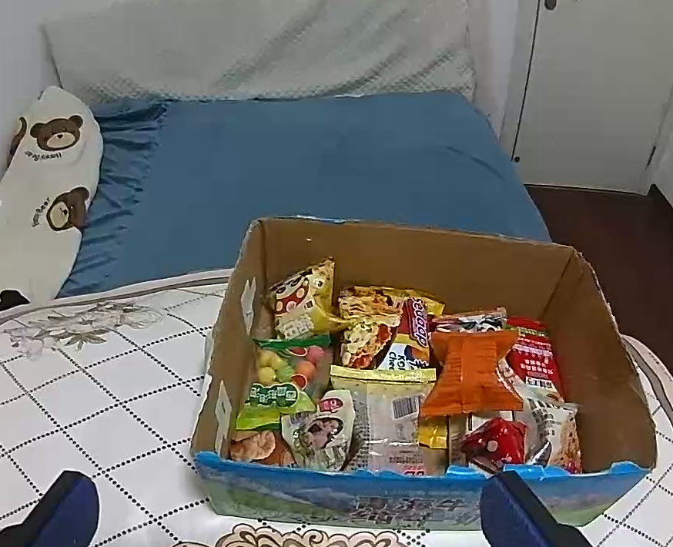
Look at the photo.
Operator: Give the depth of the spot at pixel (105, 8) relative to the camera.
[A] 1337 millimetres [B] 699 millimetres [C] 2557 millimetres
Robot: A
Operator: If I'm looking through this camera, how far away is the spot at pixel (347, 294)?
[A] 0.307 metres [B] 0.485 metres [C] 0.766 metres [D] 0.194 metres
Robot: B
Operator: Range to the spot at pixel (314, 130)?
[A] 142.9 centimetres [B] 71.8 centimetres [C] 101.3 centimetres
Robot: A
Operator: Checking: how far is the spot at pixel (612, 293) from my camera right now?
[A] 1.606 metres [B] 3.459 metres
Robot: A
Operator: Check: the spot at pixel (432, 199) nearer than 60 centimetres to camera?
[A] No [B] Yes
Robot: A
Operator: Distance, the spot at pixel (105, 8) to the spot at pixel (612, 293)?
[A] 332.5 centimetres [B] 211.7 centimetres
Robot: B
